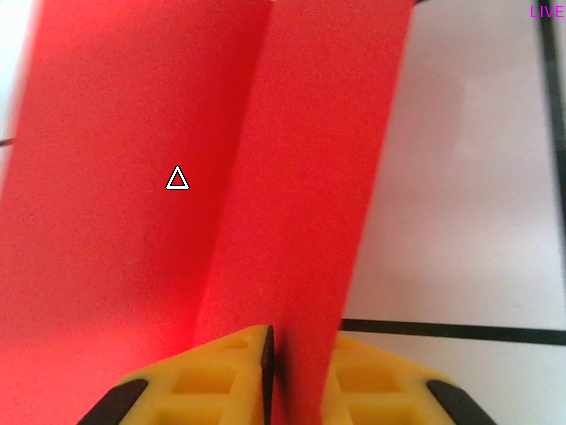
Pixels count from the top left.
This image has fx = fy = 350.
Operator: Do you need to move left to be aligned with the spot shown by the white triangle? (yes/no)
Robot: yes
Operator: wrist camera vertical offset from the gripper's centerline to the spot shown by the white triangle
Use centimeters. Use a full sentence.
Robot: In the tool frame, the up-or-down offset from the tool line to the spot shown by the white triangle is 2.2 centimetres up.
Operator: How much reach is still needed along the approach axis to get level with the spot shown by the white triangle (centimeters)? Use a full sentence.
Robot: Ignoring sideways offset, the spot shown by the white triangle is ahead of the fingertips along the tool axis by 6.8 centimetres.
